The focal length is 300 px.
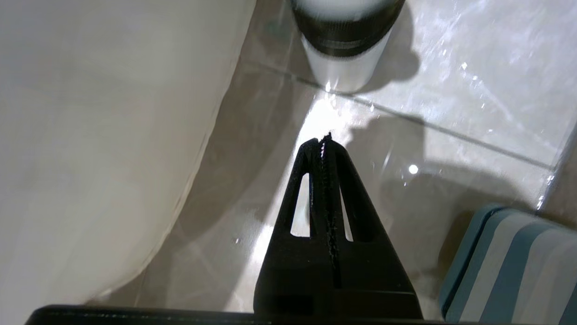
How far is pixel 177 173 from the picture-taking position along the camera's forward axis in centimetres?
33.1

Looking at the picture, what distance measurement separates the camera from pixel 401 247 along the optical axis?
29.2cm

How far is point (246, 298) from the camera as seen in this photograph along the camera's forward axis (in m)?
0.338

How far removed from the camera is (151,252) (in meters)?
0.353

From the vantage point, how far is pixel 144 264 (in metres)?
0.351

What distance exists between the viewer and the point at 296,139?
31.7cm

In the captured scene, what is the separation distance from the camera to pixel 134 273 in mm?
344

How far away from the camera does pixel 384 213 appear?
0.298 metres
